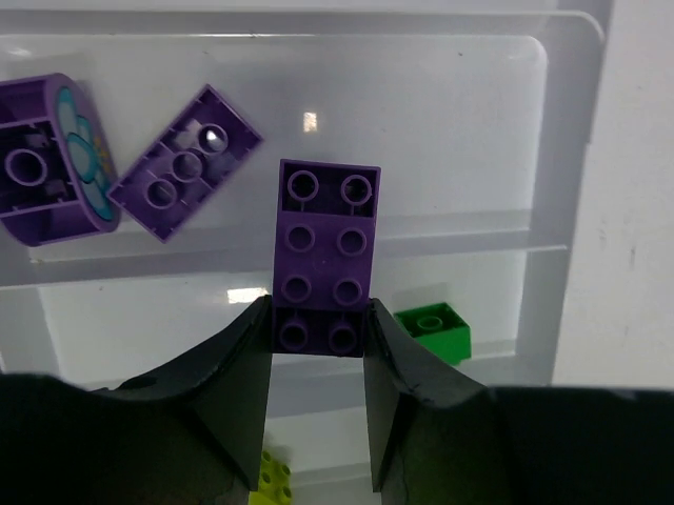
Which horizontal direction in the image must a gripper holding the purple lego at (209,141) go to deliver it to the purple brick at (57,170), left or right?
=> Left
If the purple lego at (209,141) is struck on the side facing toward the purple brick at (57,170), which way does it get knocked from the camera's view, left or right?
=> Right
